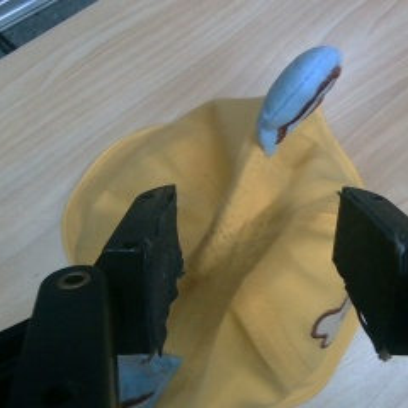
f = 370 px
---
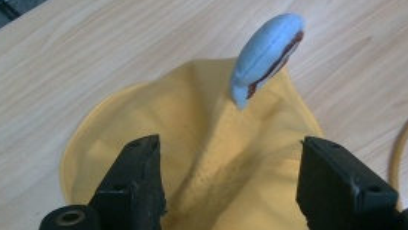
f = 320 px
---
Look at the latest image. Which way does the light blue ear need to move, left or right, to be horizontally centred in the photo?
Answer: left
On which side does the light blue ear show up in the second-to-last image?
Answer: right
